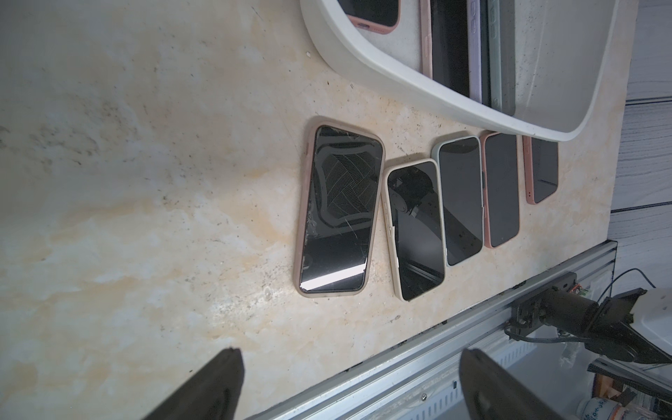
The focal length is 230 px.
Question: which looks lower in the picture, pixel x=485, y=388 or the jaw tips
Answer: pixel x=485, y=388

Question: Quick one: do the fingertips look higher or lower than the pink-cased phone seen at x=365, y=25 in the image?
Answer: lower

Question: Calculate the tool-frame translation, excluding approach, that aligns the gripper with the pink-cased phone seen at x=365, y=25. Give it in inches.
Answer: 0.8 inches right, 5.5 inches up

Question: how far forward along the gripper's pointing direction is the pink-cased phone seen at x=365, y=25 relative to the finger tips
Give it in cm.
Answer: ~19.9 centimetres

